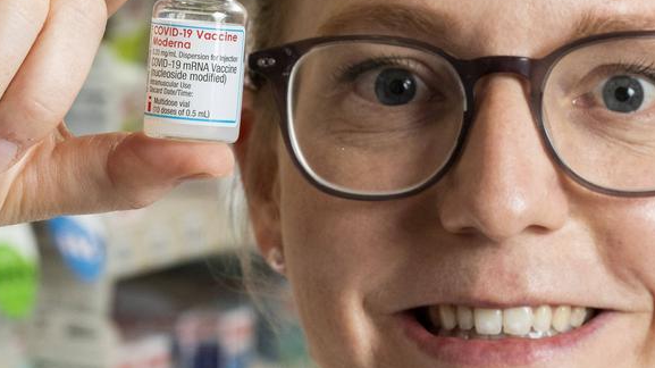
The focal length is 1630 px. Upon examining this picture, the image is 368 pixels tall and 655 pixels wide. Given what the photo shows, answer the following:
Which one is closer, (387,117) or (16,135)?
(16,135)

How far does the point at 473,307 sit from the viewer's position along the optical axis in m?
1.22

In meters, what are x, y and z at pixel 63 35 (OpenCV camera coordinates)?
(-0.17, -0.10, 1.06)

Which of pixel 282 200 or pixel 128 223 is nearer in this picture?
pixel 282 200

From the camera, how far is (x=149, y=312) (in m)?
3.09

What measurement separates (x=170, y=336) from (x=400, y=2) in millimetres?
1902

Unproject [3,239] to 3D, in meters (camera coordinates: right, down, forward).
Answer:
(-0.46, 0.08, 2.31)

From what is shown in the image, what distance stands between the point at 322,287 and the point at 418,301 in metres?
0.08

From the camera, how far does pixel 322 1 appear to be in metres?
1.33

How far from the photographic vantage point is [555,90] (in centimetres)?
124

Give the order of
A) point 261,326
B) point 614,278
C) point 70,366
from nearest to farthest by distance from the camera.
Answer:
point 614,278
point 70,366
point 261,326

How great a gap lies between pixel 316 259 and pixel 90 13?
0.98 feet

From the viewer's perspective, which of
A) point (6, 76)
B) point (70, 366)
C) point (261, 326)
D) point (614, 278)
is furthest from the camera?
point (261, 326)

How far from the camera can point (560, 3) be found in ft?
4.00

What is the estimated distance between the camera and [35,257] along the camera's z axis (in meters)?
2.46

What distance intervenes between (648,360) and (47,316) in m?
1.64

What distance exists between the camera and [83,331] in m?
2.69

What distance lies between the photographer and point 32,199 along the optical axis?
1.18 m

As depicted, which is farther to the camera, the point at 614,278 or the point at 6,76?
the point at 614,278

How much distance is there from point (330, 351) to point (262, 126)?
26 cm

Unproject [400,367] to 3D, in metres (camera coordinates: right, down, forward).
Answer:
(0.06, 0.14, 1.25)

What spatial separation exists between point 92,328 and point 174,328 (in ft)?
1.37

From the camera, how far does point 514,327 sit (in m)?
1.22
